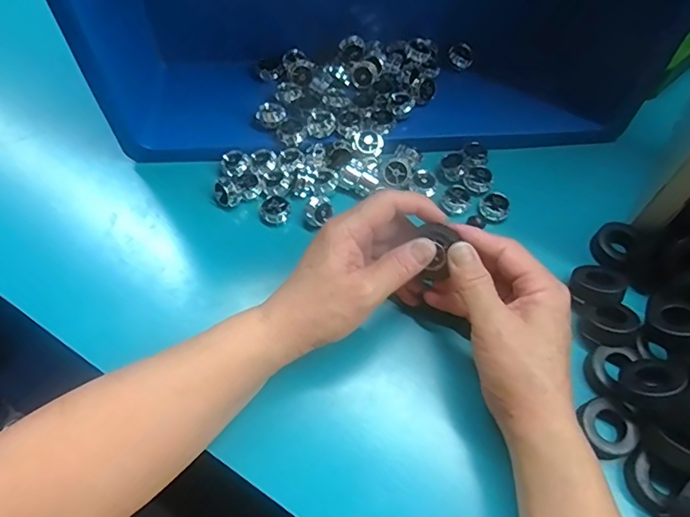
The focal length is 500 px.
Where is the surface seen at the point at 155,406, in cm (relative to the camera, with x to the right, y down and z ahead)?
(-11.1, 8.7, 29.4)

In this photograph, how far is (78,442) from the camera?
0.276 meters

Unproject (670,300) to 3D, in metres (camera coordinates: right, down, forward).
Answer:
(0.235, 0.031, 0.362)

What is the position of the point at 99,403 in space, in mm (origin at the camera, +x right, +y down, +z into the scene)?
(-141, 83, 287)

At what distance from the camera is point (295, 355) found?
0.321 m

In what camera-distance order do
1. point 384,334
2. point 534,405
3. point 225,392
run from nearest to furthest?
point 534,405
point 225,392
point 384,334

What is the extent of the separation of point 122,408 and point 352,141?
0.913 feet

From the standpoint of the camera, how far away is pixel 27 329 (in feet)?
2.129

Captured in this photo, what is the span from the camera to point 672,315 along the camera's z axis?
0.359 meters

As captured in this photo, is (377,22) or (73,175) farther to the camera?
(377,22)

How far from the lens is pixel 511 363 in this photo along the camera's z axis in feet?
0.937

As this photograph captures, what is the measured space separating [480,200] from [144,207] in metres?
0.289

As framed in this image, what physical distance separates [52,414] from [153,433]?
0.057 meters

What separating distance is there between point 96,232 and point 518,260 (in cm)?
33.2

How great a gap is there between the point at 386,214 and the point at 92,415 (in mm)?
211

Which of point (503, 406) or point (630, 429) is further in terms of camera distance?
point (630, 429)

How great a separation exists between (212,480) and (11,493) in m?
0.300

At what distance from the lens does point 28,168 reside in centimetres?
44.8

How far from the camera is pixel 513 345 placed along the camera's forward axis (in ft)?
0.939

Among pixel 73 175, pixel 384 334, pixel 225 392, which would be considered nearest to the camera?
pixel 225 392

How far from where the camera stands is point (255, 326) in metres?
0.314

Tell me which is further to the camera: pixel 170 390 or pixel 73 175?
pixel 73 175

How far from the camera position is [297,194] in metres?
0.424
